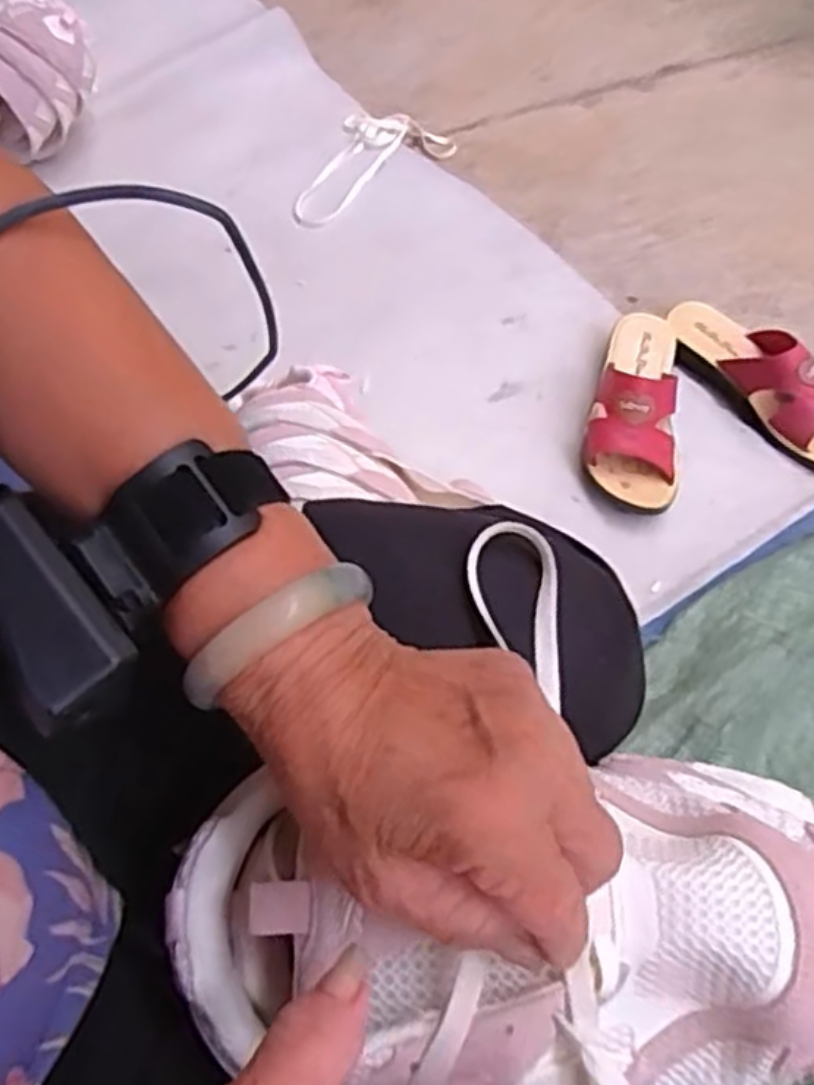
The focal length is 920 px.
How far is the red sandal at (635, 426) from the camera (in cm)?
90.6
